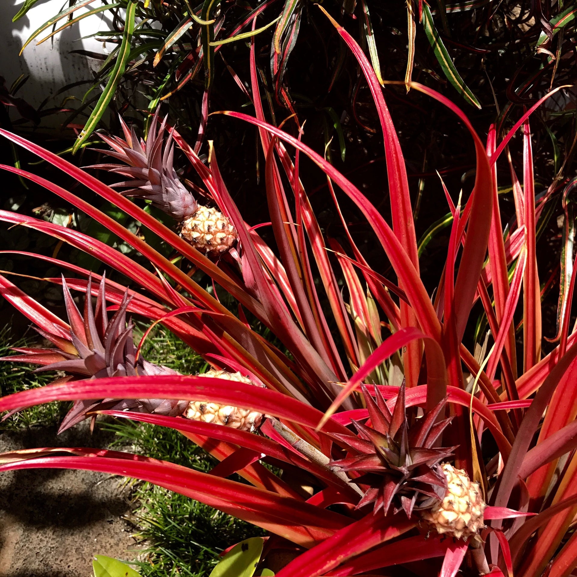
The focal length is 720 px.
**Question:** Tell me how wide the broad green leaf at x=446, y=59 is. I need it in centimetres.
**Answer:** 1.4

**Question:** What is the distance between the camera and the broad green leaf at x=446, y=59 in centimetres?
**Answer:** 84.8

**Question:** To grasp the pineapple crown at x=396, y=456, what opening width is needed in centimetres?
**Answer:** 11.1

**Question:** the depth at the pineapple crown at x=396, y=456 in centimetres?
**Answer:** 59.4

